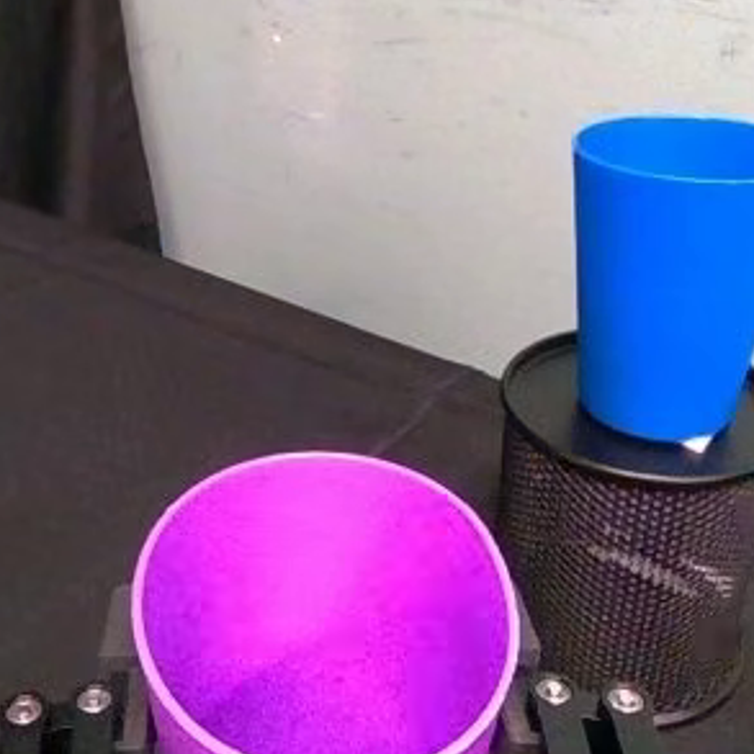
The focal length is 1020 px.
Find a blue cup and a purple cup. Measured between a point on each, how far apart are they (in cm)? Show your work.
Blue cup: pixel (690, 204), depth ~ 25.3 cm
Purple cup: pixel (325, 603), depth ~ 17.1 cm
Offset across the image ~ 12.3 cm
Depth offset = 25.3 - 17.1 = 8.2 cm
Straight-line distance = sqrt(offset across the image**2 + depth offset**2) = sqrt(12.3**2 + 8.2**2) = 14.8 cm
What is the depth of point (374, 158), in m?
0.87
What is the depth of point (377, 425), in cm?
47.5
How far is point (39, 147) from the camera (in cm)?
101.0
